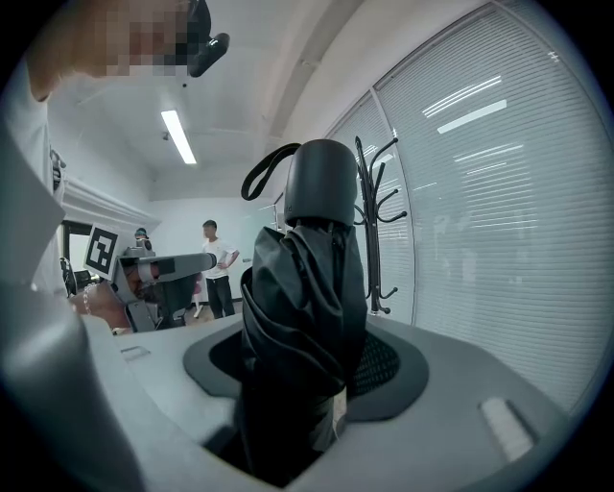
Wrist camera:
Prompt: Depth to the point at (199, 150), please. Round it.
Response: 225 centimeters

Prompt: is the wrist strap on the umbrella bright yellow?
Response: No, the wrist strap is black.

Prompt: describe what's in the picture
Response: A fisheye view of a white room with a folded black umbrella standing up close in front, a dark coat rack and window blinds behind it, a person with a blurred face at the upper left, and people in the background.

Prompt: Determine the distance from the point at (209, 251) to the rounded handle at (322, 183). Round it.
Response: 275 centimeters

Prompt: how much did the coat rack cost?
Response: can't tell from the photo

